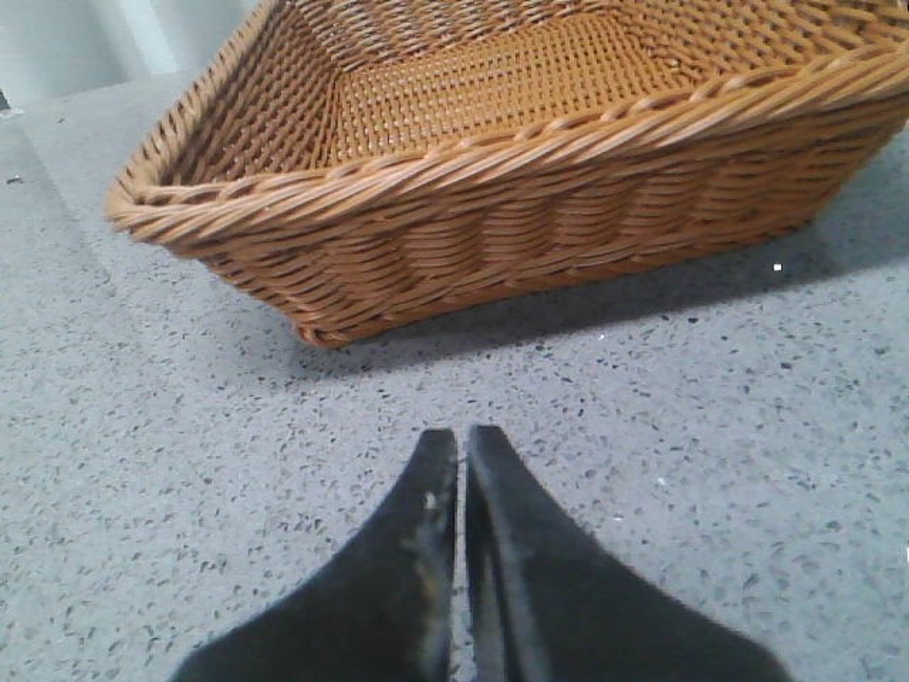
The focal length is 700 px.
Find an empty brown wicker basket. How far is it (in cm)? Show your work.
Location: (469, 213)
Opposite edges: (120, 174), (852, 174)
Size in pixels = 852 - 120 = 732 px
Actual size ≈ 20.7 cm
Distance from the camera = focal length × actual size / size in pixels = 700 × 20.7 / 732 = 19.8 cm
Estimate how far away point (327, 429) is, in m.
0.194
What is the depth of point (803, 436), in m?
0.162
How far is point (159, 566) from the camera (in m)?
0.167
